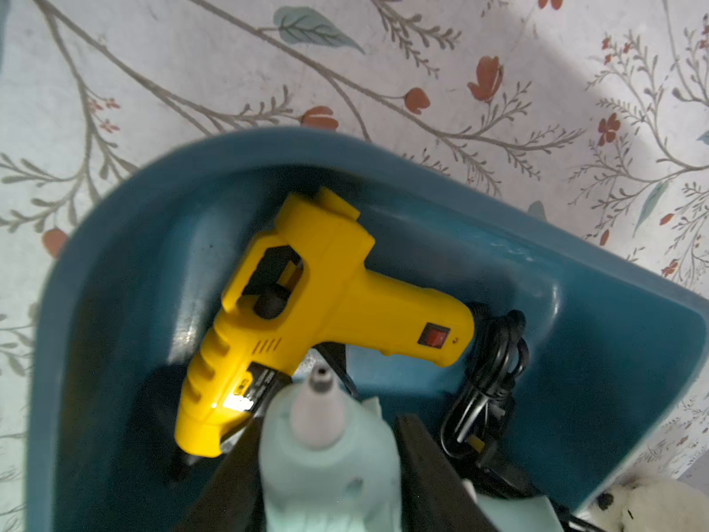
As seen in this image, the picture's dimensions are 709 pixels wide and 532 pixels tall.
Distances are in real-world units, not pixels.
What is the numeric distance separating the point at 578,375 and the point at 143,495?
22.1cm

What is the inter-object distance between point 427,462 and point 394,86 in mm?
117

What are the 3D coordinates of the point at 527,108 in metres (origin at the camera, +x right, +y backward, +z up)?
(0.077, -0.136, 0.066)

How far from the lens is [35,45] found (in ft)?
0.265

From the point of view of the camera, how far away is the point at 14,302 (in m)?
0.104

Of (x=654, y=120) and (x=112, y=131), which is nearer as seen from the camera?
(x=112, y=131)

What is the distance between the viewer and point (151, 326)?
11.6 cm

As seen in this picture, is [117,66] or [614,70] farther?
[614,70]

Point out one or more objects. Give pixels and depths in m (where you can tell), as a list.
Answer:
- light-blue hot melt glue gun [329,460]
- bundled black cord [489,368]
- yellow glue gun [305,304]: 0.096 m

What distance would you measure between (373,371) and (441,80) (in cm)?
13.2

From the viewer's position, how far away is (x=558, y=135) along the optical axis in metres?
0.147

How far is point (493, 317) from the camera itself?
0.166 metres

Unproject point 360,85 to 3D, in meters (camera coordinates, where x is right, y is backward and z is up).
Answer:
(0.002, -0.112, 0.064)

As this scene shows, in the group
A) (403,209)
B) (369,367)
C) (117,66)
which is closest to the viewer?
(117,66)

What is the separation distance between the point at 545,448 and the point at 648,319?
0.088 meters

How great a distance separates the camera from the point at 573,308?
0.181 m

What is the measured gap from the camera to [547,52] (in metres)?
0.129

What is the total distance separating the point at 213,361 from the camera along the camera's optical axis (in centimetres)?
9.7
